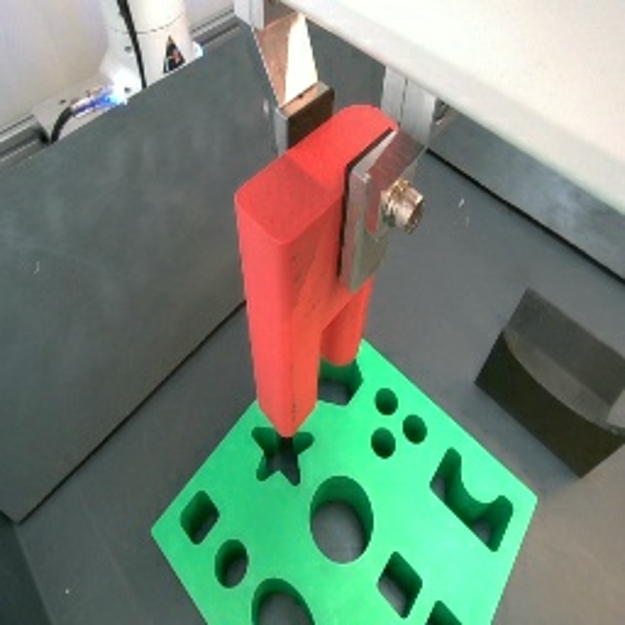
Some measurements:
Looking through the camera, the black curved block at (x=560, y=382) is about 36 centimetres away.
